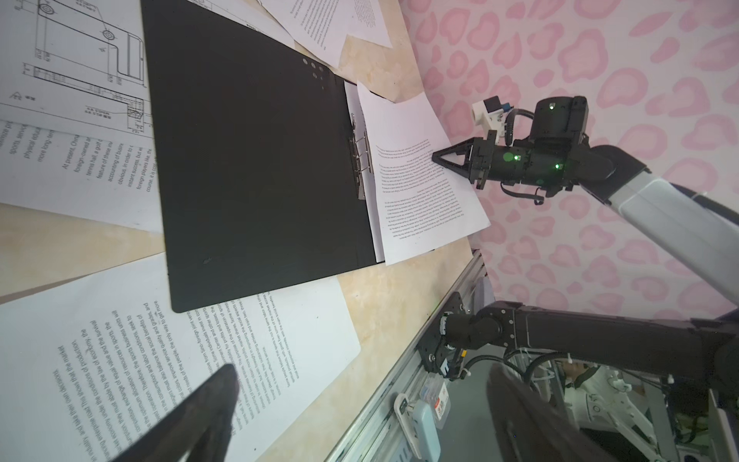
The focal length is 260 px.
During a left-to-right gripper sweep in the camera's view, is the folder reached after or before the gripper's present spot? Before
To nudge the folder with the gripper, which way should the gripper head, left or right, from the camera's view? Left
